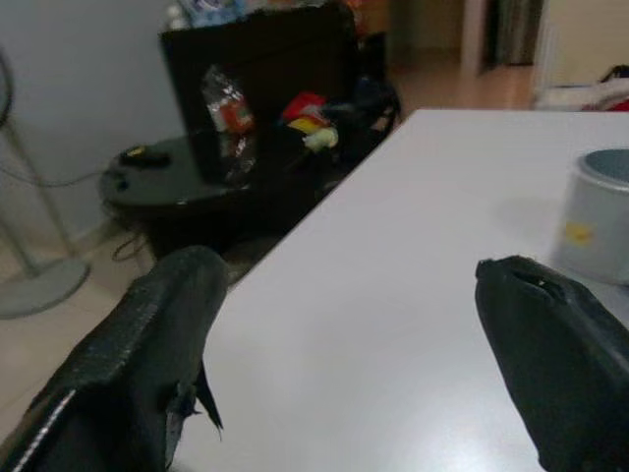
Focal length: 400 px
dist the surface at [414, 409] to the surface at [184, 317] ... 208 millimetres
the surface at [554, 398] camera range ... 73 millimetres
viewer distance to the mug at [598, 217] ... 292 millimetres
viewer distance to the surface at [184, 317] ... 75 millimetres
